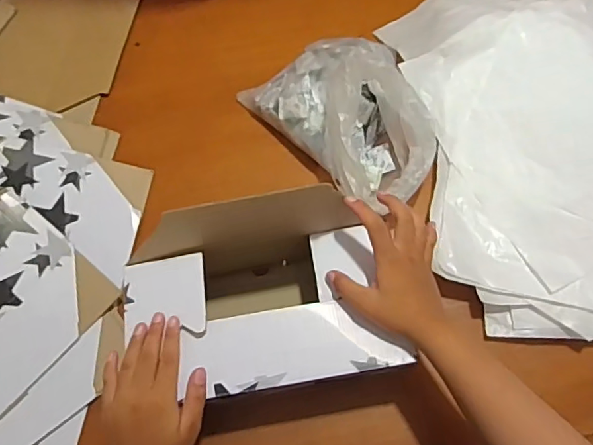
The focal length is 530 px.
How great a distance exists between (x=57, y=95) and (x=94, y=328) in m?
0.33

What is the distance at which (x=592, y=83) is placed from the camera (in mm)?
683

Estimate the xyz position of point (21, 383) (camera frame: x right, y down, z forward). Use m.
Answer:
(-0.307, 0.180, 0.590)

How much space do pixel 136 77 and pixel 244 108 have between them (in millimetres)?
168

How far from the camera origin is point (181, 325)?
0.52m

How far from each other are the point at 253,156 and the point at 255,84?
0.12 metres

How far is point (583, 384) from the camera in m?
0.59

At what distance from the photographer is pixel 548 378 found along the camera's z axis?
23.34 inches

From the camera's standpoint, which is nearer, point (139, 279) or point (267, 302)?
point (139, 279)

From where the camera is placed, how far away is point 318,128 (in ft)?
2.18

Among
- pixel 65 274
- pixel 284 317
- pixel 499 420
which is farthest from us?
pixel 65 274

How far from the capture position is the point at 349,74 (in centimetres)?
60.2

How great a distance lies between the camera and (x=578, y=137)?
671 mm

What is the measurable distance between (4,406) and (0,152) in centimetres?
30.9

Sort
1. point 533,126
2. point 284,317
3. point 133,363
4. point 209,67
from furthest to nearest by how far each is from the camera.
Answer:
point 209,67, point 533,126, point 284,317, point 133,363

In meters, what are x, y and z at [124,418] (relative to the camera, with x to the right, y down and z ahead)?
(-0.156, 0.178, 0.479)

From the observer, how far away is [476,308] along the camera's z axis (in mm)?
616

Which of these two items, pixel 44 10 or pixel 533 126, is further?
pixel 44 10

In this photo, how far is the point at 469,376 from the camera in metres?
0.46

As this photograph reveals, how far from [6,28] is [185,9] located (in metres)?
0.25

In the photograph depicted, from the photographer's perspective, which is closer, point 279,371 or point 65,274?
point 279,371

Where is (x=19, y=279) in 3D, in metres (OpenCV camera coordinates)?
(-0.317, 0.065, 0.606)

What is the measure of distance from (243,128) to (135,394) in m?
0.38
